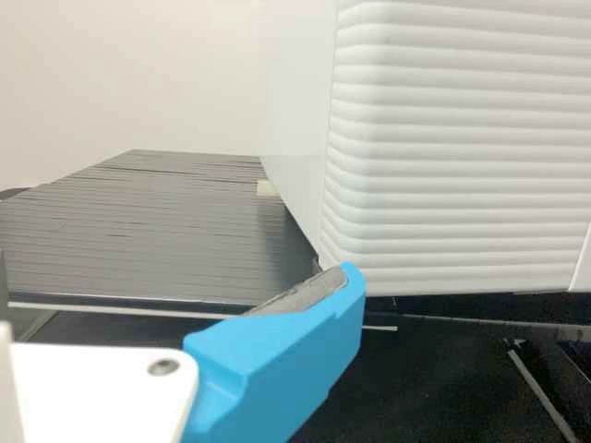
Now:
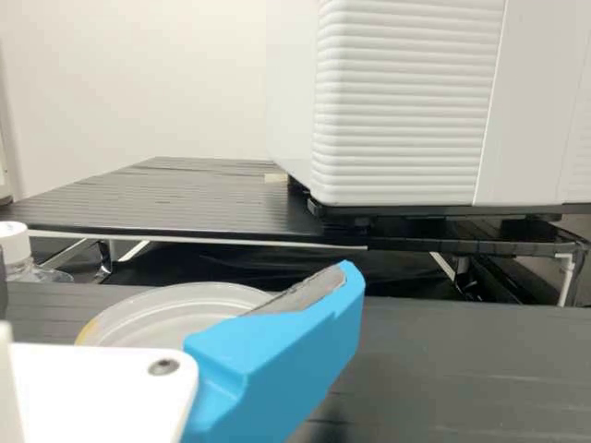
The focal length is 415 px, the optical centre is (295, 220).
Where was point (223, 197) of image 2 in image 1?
[201, 223]
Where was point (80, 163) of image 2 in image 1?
[47, 154]
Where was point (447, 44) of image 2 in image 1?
[563, 46]
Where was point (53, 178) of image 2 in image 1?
[17, 170]
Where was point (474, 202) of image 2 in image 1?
[570, 288]
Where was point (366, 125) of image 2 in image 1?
[416, 176]
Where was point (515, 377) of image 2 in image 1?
out of view
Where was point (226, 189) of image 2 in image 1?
[208, 208]
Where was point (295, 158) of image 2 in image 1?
[298, 189]
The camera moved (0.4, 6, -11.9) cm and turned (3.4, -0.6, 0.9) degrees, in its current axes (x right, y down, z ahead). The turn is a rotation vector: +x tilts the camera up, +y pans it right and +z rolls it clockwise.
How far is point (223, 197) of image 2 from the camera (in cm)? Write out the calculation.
Match in image 1: (201, 223)
Lens distortion: small
Without the rotation = (201, 223) rotated by (-3.4, 0.6, -0.9) degrees = (206, 249)
Parallax in y = 249 - 197 = 52 px
Pixels from centre = 249 - 220 = 29 px
Depth = (focal length × move down - pixels from centre × move ahead) / parallax = (415 × 6 - 29 × (-11.9)) / 52 = (2490 - (-345.1)) / 52 = 2835.1 / 52 = 54.5 cm
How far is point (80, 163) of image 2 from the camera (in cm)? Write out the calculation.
Match in image 1: (47, 154)
Lens distortion: small
Without the rotation = (47, 154) rotated by (-3.4, 0.6, -0.9) degrees = (54, 183)
Parallax in x = 54 - 80 = -26 px
Pixels from centre = 54 - 295 = -241 px
Depth = (focal length × move right - pixels from centre × move ahead) / parallax = (415 × 0.4 - (-241) × (-11.9)) / (-26) = (166 - 2867.9) / (-26) = -2701.9 / (-26) = 103.9 cm
